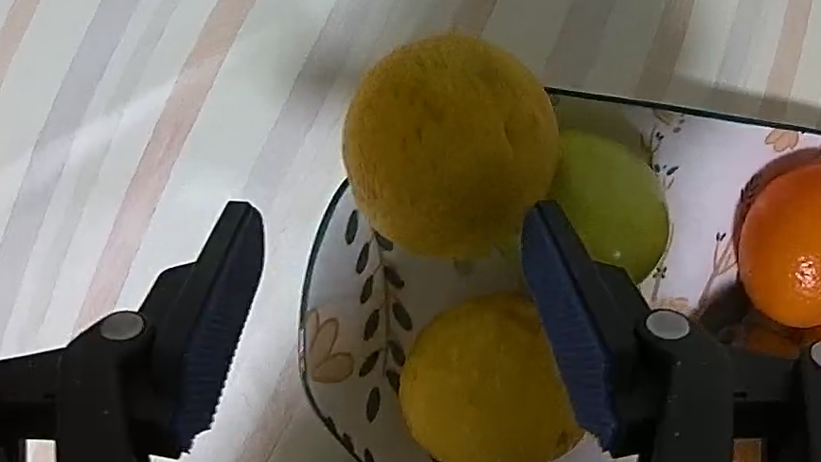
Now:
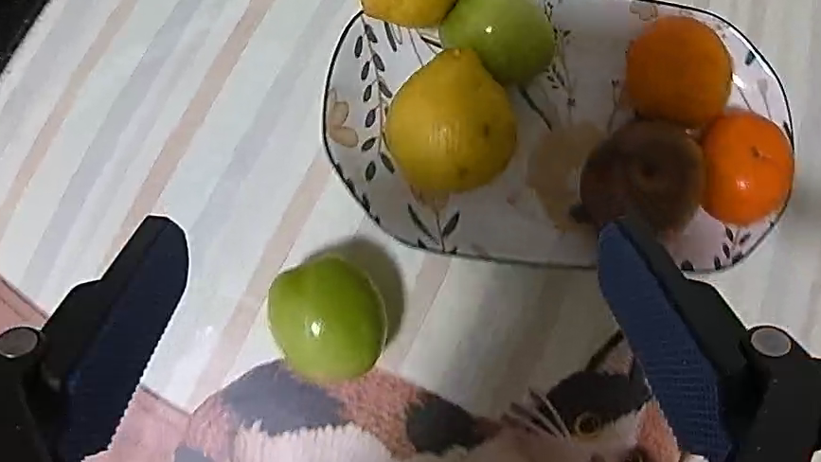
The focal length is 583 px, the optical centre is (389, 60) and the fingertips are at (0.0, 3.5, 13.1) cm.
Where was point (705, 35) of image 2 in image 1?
out of view
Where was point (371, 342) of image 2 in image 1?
out of view
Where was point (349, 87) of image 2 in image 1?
[340, 293]
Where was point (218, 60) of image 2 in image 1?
[135, 183]
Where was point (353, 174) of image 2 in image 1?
[350, 425]
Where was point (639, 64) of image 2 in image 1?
[764, 244]
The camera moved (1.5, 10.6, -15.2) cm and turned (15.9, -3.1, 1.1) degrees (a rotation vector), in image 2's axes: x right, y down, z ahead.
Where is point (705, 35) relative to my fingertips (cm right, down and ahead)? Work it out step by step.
Match in image 1: out of view, so can't triangulate
Depth ≈ 27.8 cm
Right of the camera ≈ 16.9 cm
Down from the camera ≈ -1.3 cm
Offset = (right, down, depth) - fingertips = (16.9, -1.3, 27.8) - (0.0, 3.5, 13.1) = (16.9, -4.8, 14.7) cm
Would the fingertips close on that exact spot? no
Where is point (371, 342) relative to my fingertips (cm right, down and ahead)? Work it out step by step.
Match in image 1: out of view, so can't triangulate
Depth ≈ 23.7 cm
Right of the camera ≈ -0.8 cm
Down from the camera ≈ 12.5 cm
Offset = (right, down, depth) - fingertips = (-0.8, 12.5, 23.7) - (0.0, 3.5, 13.1) = (-0.8, 9.0, 10.6) cm
Would the fingertips close on that exact spot? no
